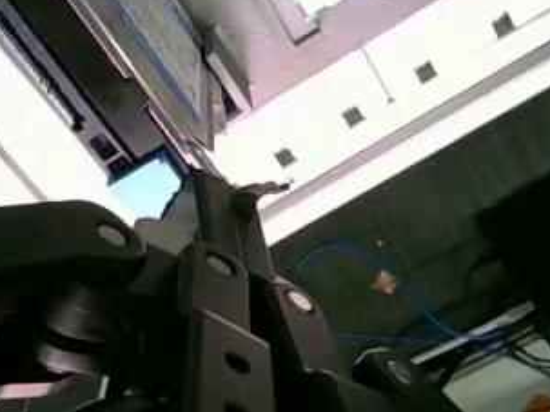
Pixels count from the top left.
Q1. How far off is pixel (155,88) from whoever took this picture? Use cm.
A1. 21.3 centimetres.

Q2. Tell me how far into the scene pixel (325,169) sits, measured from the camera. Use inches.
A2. 15.4 inches.

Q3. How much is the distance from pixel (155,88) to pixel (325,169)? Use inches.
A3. 7.4 inches.

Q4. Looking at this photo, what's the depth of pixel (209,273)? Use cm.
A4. 11.6 centimetres.

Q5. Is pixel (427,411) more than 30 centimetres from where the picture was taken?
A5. No.

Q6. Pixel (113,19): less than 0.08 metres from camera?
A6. No.

